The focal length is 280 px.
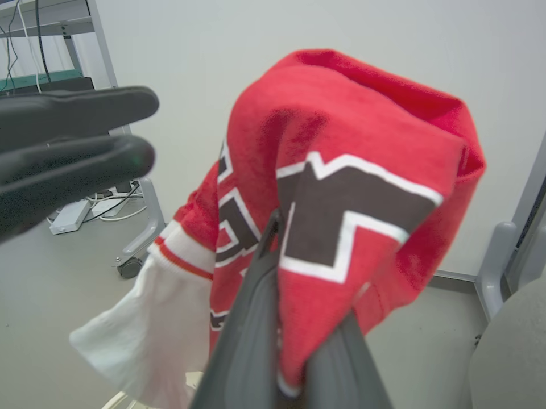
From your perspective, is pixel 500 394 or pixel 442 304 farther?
pixel 442 304

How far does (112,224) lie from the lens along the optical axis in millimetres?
1122

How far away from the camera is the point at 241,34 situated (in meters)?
0.57

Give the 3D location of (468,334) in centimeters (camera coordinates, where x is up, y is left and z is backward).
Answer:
(-29.6, -44.0, -58.6)

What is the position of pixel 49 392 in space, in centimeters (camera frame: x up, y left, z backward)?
(-38.3, 45.6, -57.0)

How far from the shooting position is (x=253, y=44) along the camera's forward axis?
56.9 centimetres

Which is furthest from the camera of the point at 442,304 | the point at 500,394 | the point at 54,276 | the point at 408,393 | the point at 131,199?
the point at 131,199

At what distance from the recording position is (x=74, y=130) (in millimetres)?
86

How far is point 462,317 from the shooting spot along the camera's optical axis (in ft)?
2.06

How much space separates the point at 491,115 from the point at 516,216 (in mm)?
230

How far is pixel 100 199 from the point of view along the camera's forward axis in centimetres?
126.3

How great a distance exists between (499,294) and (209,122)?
79.9 centimetres

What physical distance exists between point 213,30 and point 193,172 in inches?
14.27

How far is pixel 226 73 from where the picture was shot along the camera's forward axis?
2.038 ft

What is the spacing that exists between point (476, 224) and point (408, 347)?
0.31 meters

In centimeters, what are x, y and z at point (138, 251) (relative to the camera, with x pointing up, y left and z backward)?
(-14.1, 40.2, -85.9)

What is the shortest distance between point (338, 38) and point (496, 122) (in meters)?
0.33

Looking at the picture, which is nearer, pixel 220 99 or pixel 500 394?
pixel 500 394

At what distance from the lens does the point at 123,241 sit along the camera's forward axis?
3.316 feet

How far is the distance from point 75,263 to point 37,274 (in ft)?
0.36

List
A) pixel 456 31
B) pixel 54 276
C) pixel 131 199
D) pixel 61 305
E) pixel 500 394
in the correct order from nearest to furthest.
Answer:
pixel 500 394 → pixel 456 31 → pixel 61 305 → pixel 54 276 → pixel 131 199

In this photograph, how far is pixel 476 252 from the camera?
1.986 ft
